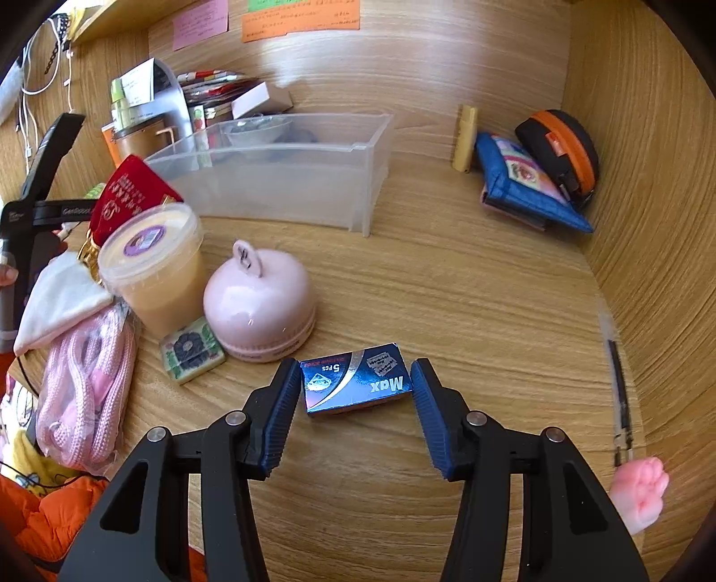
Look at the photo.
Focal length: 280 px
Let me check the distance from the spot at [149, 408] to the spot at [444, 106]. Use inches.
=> It's about 19.0 inches.
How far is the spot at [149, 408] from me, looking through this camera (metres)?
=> Somewhere near 0.116 metres.
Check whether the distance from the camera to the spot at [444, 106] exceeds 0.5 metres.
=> no
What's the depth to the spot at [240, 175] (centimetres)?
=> Somewhere near 20.8 centimetres.
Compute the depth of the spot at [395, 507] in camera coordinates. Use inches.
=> Approximately 3.7 inches.
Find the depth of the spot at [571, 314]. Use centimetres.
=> The spot at [571, 314] sits about 17.2 centimetres away.
